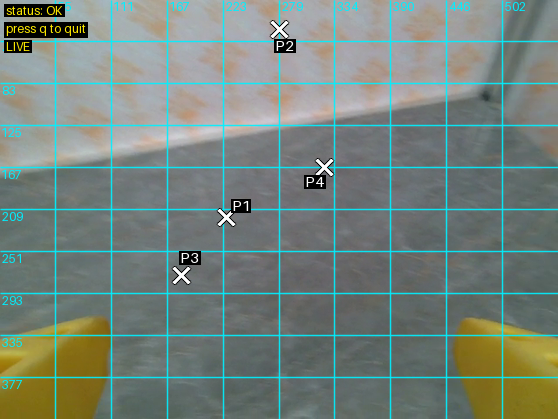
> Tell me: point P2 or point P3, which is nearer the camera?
point P3
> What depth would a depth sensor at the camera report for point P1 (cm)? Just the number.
38.8
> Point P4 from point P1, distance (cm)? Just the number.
14.0
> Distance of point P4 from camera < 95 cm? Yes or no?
yes
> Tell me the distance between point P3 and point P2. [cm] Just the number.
33.7
